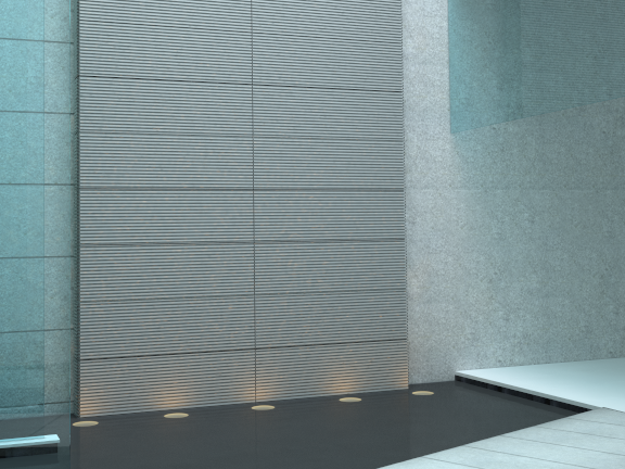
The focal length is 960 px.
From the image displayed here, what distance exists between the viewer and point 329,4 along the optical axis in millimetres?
5848

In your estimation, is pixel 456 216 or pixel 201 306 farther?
pixel 456 216

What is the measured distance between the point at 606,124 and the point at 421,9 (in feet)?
5.40

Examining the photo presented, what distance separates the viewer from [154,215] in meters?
5.46

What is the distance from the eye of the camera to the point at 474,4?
238 inches

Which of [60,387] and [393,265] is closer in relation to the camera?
[60,387]

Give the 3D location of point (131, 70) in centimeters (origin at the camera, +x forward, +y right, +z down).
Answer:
(543, -102, -93)

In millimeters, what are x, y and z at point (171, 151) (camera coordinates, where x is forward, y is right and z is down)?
(5504, -799, -474)

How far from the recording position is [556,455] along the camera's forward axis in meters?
3.89

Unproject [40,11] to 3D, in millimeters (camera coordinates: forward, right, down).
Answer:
(3589, -1010, -830)

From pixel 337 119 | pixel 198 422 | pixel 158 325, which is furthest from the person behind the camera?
pixel 337 119

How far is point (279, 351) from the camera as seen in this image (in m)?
5.72

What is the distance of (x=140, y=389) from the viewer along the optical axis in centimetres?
544

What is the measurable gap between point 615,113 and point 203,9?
314 centimetres

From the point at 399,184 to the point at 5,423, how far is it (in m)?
3.13

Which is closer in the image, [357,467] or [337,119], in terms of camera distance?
[357,467]

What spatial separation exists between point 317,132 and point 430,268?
1217mm

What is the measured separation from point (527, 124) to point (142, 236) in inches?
110

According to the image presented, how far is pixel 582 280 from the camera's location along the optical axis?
6725 mm

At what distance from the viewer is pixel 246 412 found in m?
5.38

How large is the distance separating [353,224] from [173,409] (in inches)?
59.9

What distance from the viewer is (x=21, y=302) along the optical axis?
3.56 metres

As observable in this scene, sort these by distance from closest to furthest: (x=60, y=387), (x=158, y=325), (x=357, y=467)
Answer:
(x=60, y=387), (x=357, y=467), (x=158, y=325)
